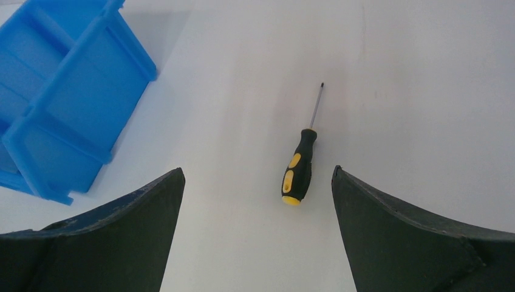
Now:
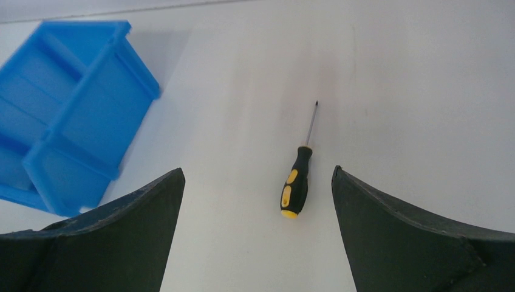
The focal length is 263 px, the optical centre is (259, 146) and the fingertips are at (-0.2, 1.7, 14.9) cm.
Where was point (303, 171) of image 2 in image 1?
[307, 155]
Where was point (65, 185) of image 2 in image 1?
[51, 167]
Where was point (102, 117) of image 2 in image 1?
[93, 95]
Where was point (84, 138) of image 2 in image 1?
[73, 117]
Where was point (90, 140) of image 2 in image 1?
[79, 119]
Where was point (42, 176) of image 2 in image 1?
[25, 155]
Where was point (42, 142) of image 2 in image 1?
[24, 117]
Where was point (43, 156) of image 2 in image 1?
[25, 133]
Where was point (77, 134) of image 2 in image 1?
[65, 112]
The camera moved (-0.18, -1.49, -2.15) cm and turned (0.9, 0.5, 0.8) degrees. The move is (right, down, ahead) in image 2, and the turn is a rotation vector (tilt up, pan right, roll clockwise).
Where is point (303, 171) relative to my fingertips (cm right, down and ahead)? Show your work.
In image 1: (307, 155)
Lens distortion: small
With the camera's turn undone = (307, 155) rotated by (-0.9, -0.5, -0.8) degrees = (305, 158)
Disparity in y = 158 − 171 = -13 px
Pixels from centre = 158 − 146 = 12 px
Depth = (focal length × move down − pixels from centre × move ahead) ÷ disparity = (263 × (-1.49) − 12 × (-2.15)) ÷ (-13) = (-391.87 − (-25.8)) ÷ (-13) = -366.07 ÷ (-13) = 28.2 cm
Right of the camera = (x − centre x) × depth ÷ focal length = (303 − 259) × 28.2 ÷ 263 = 4.7 cm
Down from the camera = (y − centre y) × depth ÷ focal length = (171 − 146) × 28.2 ÷ 263 = 2.7 cm
From the fingertips = (right, down, depth) − fingertips = (4.7, 2.7, 28.2) − (-0.2, 1.7, 14.9) = (4.9, 1.0, 13.3) cm
Between the fingers? no
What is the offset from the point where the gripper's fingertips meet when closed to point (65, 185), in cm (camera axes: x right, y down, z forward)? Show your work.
In image 1: (51, 167)
Lens distortion: small
With the camera's turn undone = (51, 167) rotated by (-0.9, -0.5, -0.8) degrees = (47, 174)
Disparity in x = 47 − 65 = -18 px
Pixels from centre = 47 − 259 = -212 px
Depth = (focal length × move right − pixels from centre × move ahead) ÷ disparity = (263 × (-0.18) − (-212) × (-2.15)) ÷ (-18) = (-47.34 − 455.8) ÷ (-18) = -503.14 ÷ (-18) = 28.0 cm
Right of the camera ≈ -21.0 cm
Down from the camera ≈ 4.3 cm
From the fingertips = (right, down, depth) − fingertips = (-21.0, 4.3, 28.0) − (-0.2, 1.7, 14.9) = (-20.8, 2.6, 13.1) cm
Between the fingers? no
